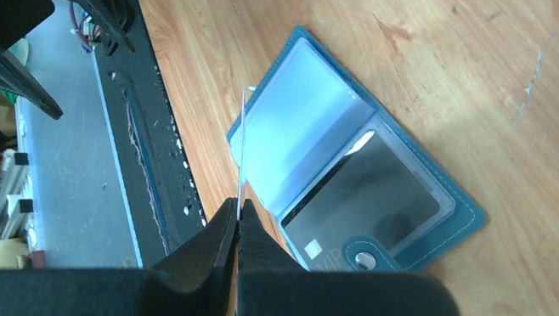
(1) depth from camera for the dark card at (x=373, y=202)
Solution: 19.4 cm.
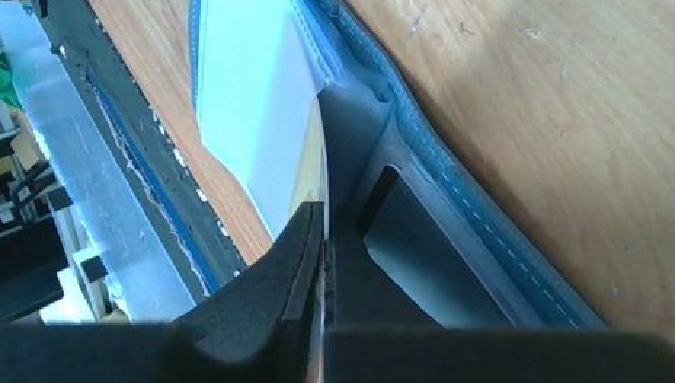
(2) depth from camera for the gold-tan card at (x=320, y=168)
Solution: 14.0 cm.
